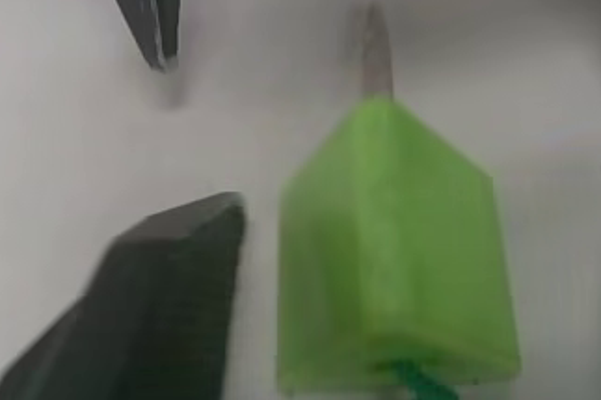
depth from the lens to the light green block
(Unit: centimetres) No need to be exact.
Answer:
It's roughly 8 cm from the lens.
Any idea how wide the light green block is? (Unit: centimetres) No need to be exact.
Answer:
Approximately 3 cm.
